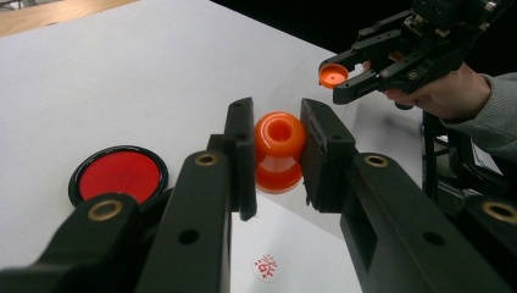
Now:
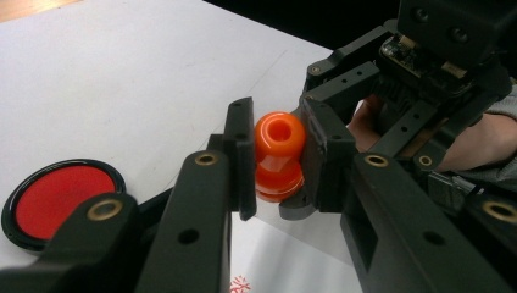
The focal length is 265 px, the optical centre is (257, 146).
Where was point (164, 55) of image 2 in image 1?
[195, 58]
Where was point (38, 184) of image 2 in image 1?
[96, 165]
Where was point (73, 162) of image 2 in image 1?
[124, 148]
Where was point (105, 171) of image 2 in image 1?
[150, 157]
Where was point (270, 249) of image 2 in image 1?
[293, 233]
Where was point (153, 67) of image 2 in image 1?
[185, 68]
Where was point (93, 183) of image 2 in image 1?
[141, 166]
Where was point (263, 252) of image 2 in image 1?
[287, 235]
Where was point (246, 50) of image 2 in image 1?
[269, 56]
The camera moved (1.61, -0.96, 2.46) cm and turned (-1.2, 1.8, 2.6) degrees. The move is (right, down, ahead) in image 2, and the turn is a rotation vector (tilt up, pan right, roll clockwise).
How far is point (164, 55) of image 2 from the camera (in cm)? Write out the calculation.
Match in image 1: (195, 58)
Lens distortion: small
With the camera's turn undone = (195, 58) rotated by (1.2, -1.8, -2.6) degrees = (182, 54)
Parallax in x = 182 - 164 = 18 px
Pixels from centre = 182 - 257 = -75 px
Depth = (focal length * move right - pixels from centre * move ahead) / parallax = (265 * 1.61 - (-75) * 2.46) / 18 = (426.65 - (-184.5)) / 18 = 611.15 / 18 = 34.0 cm
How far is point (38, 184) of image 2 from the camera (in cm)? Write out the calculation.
Match in image 1: (96, 165)
Lens distortion: small
With the camera's turn undone = (96, 165) rotated by (1.2, -1.8, -2.6) degrees = (86, 167)
Parallax in x = 86 - 38 = 48 px
Pixels from centre = 86 - 257 = -171 px
Depth = (focal length * move right - pixels from centre * move ahead) / parallax = (265 * 1.61 - (-171) * 2.46) / 48 = (426.65 - (-420.66)) / 48 = 847.31 / 48 = 17.7 cm
